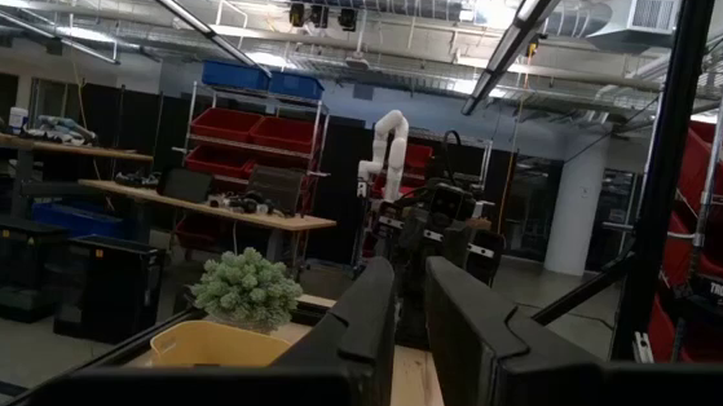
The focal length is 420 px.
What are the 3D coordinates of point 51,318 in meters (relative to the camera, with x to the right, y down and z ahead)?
(-1.802, 0.672, 2.416)

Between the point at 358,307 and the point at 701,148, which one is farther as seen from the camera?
the point at 701,148

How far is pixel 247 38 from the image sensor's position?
4.23 metres

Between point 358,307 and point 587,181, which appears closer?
point 358,307

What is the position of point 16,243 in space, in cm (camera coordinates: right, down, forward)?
(-195.8, 23.1, 236.4)

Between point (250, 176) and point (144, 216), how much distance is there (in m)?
0.86

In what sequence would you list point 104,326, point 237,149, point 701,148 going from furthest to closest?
1. point 237,149
2. point 104,326
3. point 701,148

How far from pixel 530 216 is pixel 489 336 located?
15.285ft

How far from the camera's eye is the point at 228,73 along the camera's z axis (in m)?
3.60

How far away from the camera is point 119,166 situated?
3.52 m

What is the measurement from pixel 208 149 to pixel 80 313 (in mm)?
1706

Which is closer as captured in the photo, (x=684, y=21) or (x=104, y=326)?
(x=684, y=21)

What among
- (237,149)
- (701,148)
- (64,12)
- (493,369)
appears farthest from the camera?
(64,12)

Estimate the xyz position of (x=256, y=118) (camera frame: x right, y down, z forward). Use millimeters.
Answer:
(-885, -714, 3550)

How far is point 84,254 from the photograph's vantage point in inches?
89.50

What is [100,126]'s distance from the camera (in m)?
3.87

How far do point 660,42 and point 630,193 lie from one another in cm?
181.7

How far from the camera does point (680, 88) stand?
0.61 m

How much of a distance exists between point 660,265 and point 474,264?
32.1 centimetres

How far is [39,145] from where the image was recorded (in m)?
2.90

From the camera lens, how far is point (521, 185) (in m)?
4.39

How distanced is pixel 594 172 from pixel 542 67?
1.35 meters

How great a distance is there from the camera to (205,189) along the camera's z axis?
9.436 ft
